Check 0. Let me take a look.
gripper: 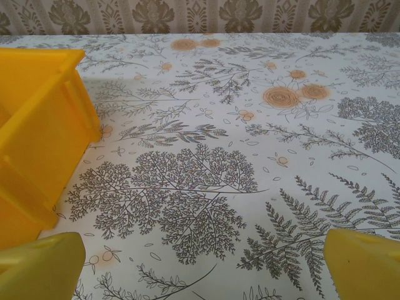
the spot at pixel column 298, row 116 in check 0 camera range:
25 centimetres
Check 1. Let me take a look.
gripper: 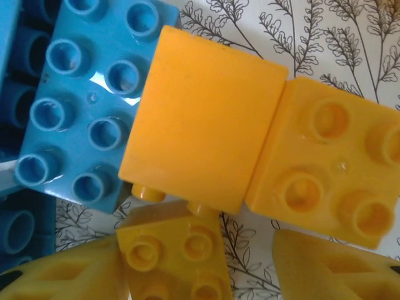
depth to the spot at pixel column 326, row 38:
9 centimetres
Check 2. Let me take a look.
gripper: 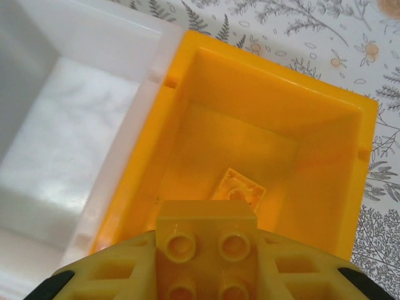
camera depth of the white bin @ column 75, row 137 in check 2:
20 centimetres
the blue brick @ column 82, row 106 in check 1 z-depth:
7 centimetres
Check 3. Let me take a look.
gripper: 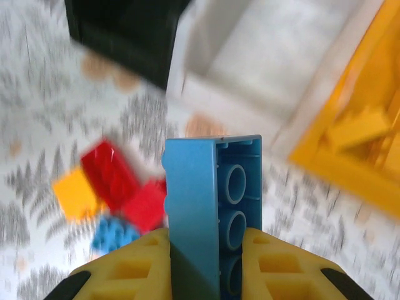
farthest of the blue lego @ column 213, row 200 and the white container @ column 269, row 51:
the white container
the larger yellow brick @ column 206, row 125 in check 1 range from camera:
6 centimetres
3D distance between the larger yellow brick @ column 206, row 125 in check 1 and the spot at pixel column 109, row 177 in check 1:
3 centimetres
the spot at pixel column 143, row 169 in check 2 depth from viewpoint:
12 centimetres
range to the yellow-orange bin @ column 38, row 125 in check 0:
16 centimetres
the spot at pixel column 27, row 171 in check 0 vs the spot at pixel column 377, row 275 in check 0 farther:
the spot at pixel column 27, row 171 in check 0
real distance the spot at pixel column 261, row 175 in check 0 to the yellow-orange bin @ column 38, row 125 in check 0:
17 centimetres
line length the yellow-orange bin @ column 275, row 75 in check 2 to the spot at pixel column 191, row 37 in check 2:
5 centimetres
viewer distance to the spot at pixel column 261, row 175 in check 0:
21 centimetres
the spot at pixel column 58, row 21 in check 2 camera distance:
15 centimetres
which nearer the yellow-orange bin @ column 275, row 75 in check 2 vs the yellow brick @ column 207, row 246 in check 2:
the yellow brick
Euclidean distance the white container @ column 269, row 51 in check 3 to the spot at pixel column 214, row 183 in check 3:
22 centimetres
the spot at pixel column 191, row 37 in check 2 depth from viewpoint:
14 centimetres
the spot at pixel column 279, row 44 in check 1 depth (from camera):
9 centimetres
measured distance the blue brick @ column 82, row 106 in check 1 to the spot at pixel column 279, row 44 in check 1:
7 centimetres
